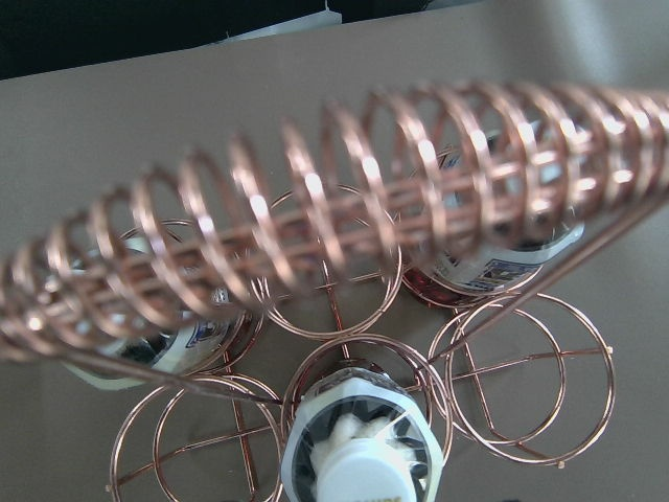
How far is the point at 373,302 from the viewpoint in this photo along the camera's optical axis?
372mm

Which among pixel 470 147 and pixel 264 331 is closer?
pixel 470 147

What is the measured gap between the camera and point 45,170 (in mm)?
397

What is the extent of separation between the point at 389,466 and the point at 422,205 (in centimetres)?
10.6

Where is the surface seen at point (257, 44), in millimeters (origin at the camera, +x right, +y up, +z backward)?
(-67, 182, -423)

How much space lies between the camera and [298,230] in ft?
0.214

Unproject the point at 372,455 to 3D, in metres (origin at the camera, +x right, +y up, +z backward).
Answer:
(0.011, -0.061, -0.147)

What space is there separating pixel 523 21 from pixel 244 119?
10.17 inches

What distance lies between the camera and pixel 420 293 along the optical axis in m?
0.317

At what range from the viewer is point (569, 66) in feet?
1.362

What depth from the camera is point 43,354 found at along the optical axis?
74 mm

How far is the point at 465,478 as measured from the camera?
0.345 m

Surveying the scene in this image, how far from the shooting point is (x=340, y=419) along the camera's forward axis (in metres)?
0.179

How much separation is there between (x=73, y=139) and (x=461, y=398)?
372mm

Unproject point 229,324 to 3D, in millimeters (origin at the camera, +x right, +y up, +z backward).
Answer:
(-55, -37, -253)

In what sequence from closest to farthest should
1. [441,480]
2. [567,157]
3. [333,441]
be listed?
[567,157], [333,441], [441,480]

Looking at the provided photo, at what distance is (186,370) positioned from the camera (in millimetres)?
229

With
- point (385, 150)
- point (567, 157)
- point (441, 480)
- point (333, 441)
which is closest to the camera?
point (567, 157)

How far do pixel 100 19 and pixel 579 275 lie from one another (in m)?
0.463

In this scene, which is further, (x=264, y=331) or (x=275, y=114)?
(x=275, y=114)

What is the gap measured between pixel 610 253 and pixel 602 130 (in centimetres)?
35.7

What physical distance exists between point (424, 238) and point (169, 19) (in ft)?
1.577

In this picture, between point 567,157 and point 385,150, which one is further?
point 385,150
